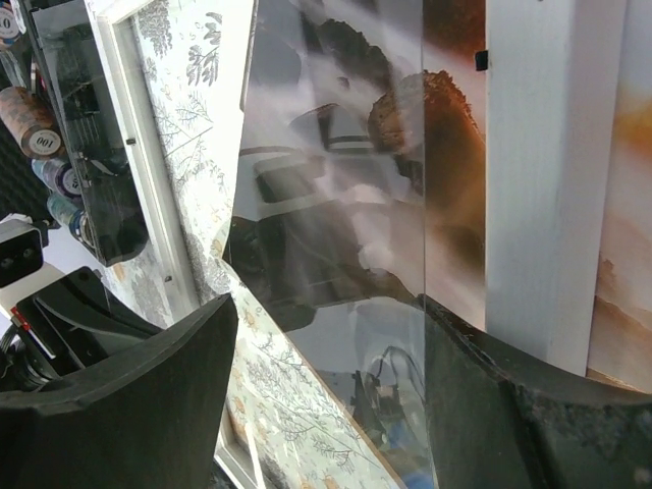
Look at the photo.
Tell me: the spot at 455,369 or the spot at 254,450, which is nearer the camera?
A. the spot at 455,369
B. the spot at 254,450
A
Which of the two, the spot at 265,292 or the spot at 35,69, is further from the camera?
A. the spot at 265,292
B. the spot at 35,69
B
Depth to the spot at 586,159, please.
A. 18.9 cm
B. 10.9 cm
B
